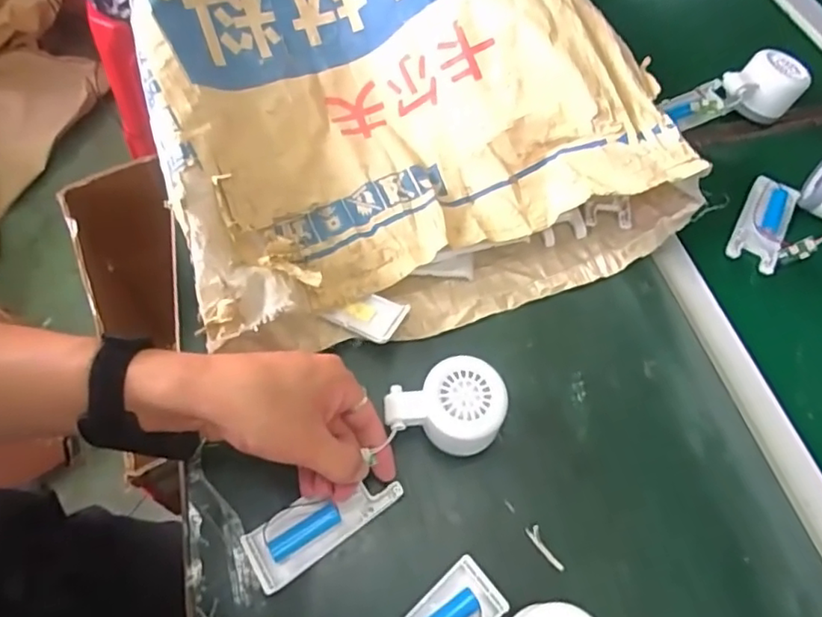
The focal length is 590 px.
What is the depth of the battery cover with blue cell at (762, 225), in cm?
54.0
